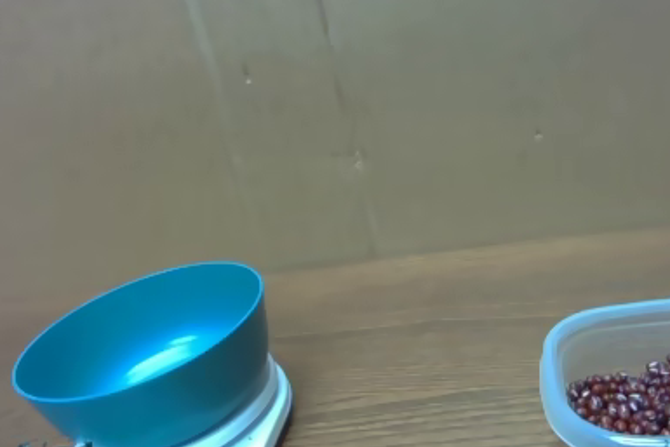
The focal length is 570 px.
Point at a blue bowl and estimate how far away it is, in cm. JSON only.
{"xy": [171, 327], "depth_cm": 45.6}
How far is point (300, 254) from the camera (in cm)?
67.9
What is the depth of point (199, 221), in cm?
68.6
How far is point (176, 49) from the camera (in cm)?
60.1
